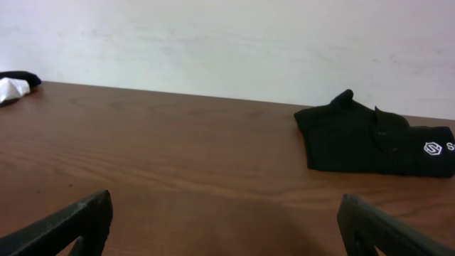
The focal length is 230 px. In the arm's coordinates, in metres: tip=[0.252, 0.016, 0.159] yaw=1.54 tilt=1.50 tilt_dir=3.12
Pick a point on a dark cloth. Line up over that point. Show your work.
Dark cloth: at (362, 139)
Going straight down, the gripper lands: below the image
Error right in the image ≈ 0.239 m
Error up in the image ≈ 0.282 m
Image right, in the arm's axes = (cos(yaw), sin(yaw)) = (cos(1.54), sin(1.54)) = (0.031, 1.000)
Image up, in the arm's axes = (-sin(yaw), cos(yaw)) = (-1.000, 0.031)
Move = error right × image right + error up × image up = 0.239 × (0.031, 1.000) + 0.282 × (-1.000, 0.031) = (-0.275, 0.248) m
New position = tip + move = (0.252, 0.016) + (-0.275, 0.248) = (-0.023, 0.264) m
Length of the move = √((-0.275)² + 0.248²) = 0.370 m
Lined up to begin with (within 0.02 m)? 0.370 ≥ 0.02, so no
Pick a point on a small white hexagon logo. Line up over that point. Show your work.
Small white hexagon logo: at (431, 148)
Going straight down, the gripper lands: below the image
Error right in the image ≈ 0.321 m
Error up in the image ≈ 0.236 m
Image right, in the arm's axes = (cos(yaw), sin(yaw)) = (cos(1.54), sin(1.54)) = (0.031, 1.000)
Image up, in the arm's axes = (-sin(yaw), cos(yaw)) = (-1.000, 0.031)
Move = error right × image right + error up × image up = 0.321 × (0.031, 1.000) + 0.236 × (-1.000, 0.031) = (-0.226, 0.328) m
New position = tip + move = (0.252, 0.016) + (-0.226, 0.328) = (0.026, 0.344) m
Length of the move = √((-0.226)² + 0.328²) = 0.398 m
Lined up to begin with (within 0.02 m)? 0.398 ≥ 0.02, so no
